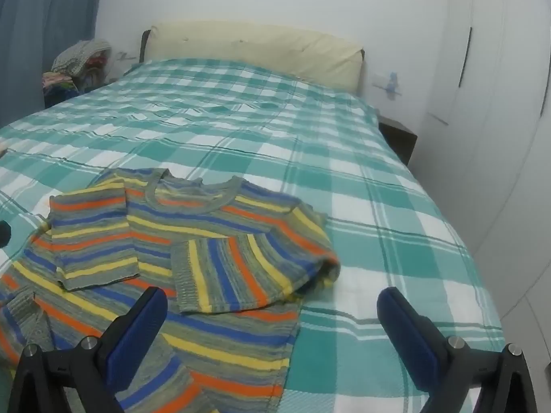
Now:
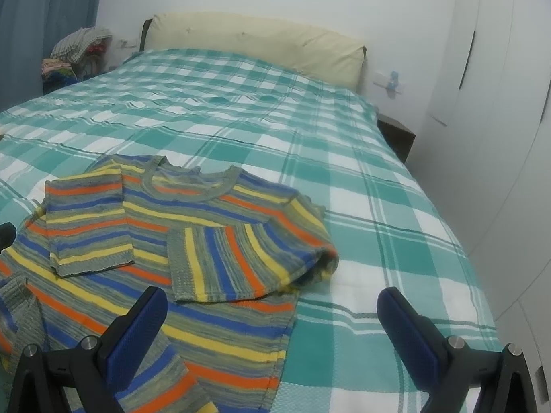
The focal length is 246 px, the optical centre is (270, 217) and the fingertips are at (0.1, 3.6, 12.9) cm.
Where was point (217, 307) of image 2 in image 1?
[221, 317]
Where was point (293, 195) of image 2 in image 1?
[295, 204]
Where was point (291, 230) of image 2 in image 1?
[293, 238]
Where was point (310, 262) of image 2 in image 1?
[312, 271]
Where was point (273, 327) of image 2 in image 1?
[277, 335]
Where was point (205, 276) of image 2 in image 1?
[209, 287]
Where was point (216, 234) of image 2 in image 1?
[219, 244]
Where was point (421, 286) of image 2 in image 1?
[425, 289]
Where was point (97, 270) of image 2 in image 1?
[103, 283]
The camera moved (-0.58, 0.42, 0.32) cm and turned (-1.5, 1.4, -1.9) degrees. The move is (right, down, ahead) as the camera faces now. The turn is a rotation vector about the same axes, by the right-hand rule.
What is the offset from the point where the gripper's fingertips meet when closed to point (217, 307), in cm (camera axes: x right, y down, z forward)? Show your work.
Same point in image 1: (221, 317)
Lens distortion: small
With the camera's turn undone = (221, 317) rotated by (1.5, -1.4, 1.9) degrees = (212, 308)
Shift in x = 212 - 217 = -5 px, too small to triangulate
Estimated depth: about 21.7 cm
Right of the camera: about -4.9 cm
Down from the camera: about 8.5 cm
Offset = (right, down, depth) - fingertips = (-4.9, 8.5, 21.7) - (0.1, 3.6, 12.9) = (-5.0, 4.9, 8.8) cm
Between the fingers? no
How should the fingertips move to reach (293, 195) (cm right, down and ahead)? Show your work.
Same point in image 1: (295, 204)
Lens distortion: small
With the camera's turn undone = (295, 204) rotated by (1.5, -1.4, 1.9) degrees = (290, 198)
Shift in x = 290 - 293 = -3 px, too small to triangulate
Estimated depth: about 38.1 cm
Right of the camera = (x - centre x) * depth / focal length = (293 - 270) * 38.1 / 246 = 3.6 cm
Down from the camera = (y - centre y) * depth / focal length = (195 - 217) * 38.1 / 246 = -3.4 cm
Offset = (right, down, depth) - fingertips = (3.6, -3.4, 38.1) - (0.1, 3.6, 12.9) = (3.5, -7.0, 25.2) cm
Between the fingers? no
